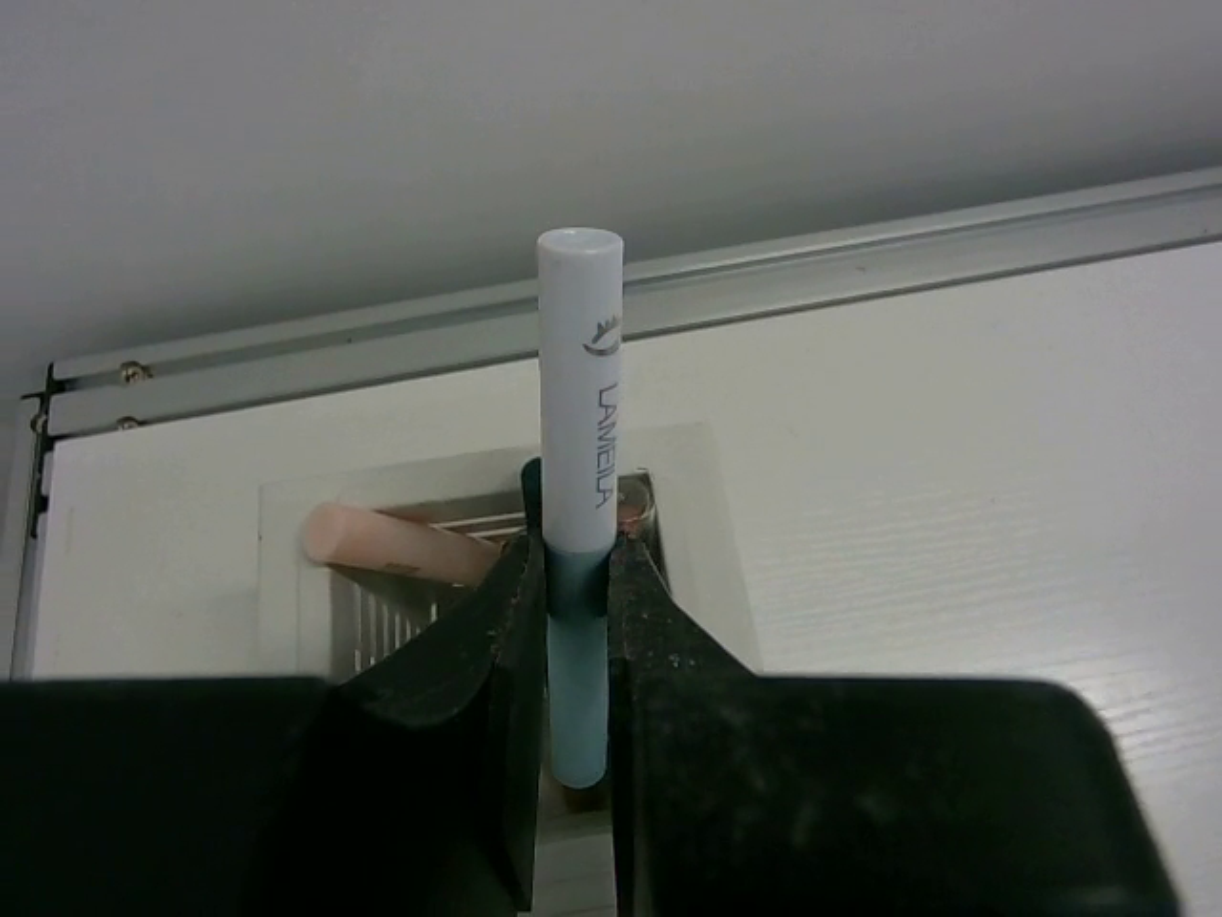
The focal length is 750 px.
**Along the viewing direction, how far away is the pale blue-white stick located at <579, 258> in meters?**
0.107 m.

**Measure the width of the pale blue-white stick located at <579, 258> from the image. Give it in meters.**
0.013 m.

